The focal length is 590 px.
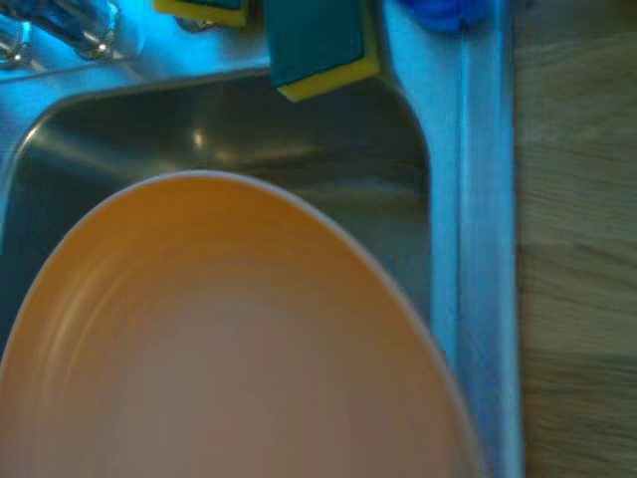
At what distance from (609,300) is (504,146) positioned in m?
0.10

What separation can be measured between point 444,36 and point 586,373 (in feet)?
0.66

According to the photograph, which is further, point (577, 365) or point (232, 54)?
point (232, 54)

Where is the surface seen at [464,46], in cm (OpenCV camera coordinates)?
(7.8, -11.2, 34.3)

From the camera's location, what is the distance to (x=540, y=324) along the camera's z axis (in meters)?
0.31

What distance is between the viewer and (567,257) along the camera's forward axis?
0.31 meters

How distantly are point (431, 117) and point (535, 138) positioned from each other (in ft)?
0.19

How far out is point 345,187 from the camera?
51.1cm

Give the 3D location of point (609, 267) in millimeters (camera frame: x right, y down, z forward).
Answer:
(141, 12, 301)

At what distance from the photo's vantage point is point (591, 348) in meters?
0.30

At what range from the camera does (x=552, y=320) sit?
309 millimetres

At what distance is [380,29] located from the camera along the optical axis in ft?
1.21

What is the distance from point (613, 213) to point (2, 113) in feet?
1.56

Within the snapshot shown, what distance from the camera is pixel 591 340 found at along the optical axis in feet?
0.99

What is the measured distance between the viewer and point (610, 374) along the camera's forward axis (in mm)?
295

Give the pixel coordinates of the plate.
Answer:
[230, 350]
